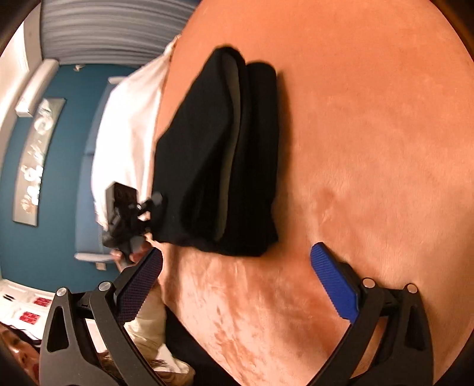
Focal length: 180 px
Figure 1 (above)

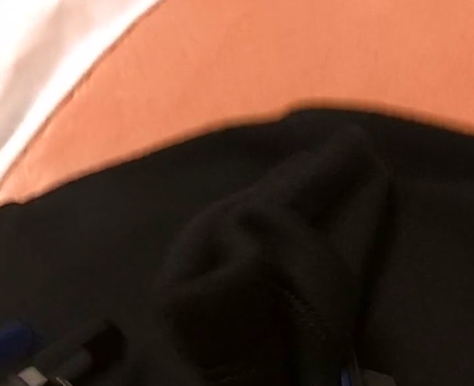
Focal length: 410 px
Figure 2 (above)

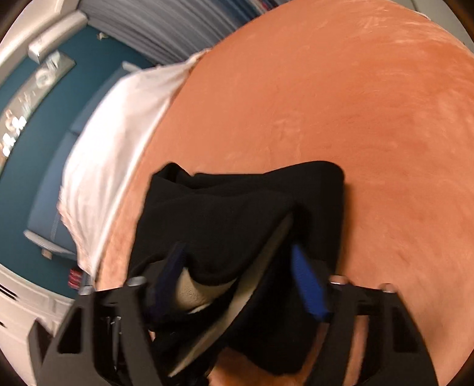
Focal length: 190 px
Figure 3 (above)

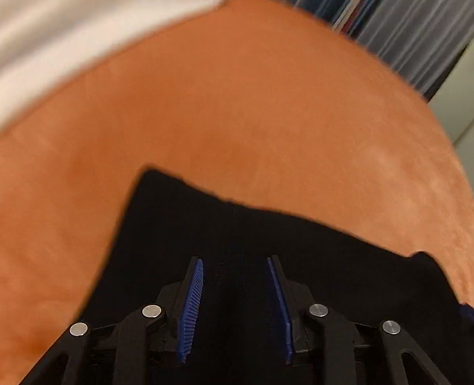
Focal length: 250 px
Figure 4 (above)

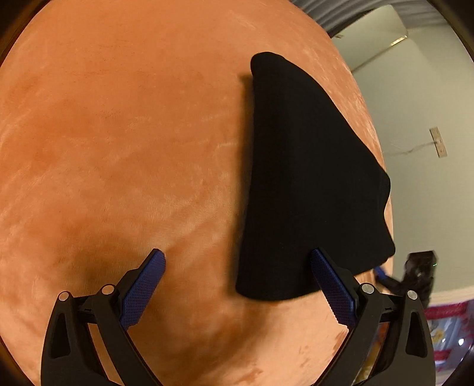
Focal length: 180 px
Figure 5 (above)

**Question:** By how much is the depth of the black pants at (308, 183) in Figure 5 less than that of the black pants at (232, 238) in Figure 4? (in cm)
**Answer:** 6.4 centimetres

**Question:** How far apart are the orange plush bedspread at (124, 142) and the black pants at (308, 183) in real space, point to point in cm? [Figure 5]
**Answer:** 14.2 centimetres

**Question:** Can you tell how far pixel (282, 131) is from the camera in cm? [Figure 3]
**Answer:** 23.7 centimetres

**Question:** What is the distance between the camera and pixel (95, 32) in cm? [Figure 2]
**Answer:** 72.1 centimetres

